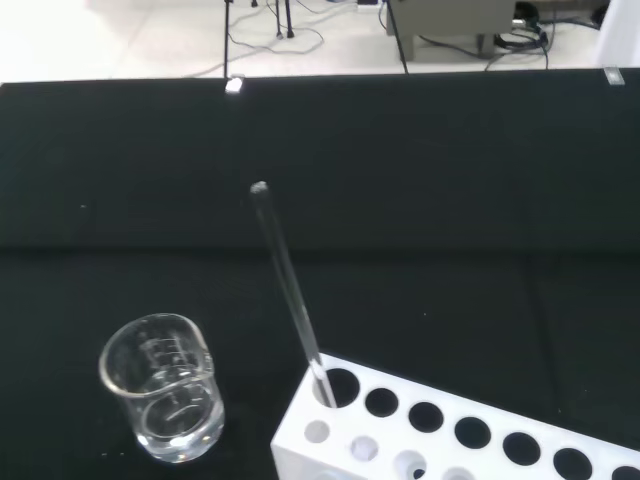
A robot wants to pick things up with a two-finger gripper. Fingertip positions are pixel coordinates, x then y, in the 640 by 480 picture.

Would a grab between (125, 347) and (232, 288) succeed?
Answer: No

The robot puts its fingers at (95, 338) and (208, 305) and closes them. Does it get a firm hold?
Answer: No

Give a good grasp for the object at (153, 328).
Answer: [[99, 409], [222, 351]]

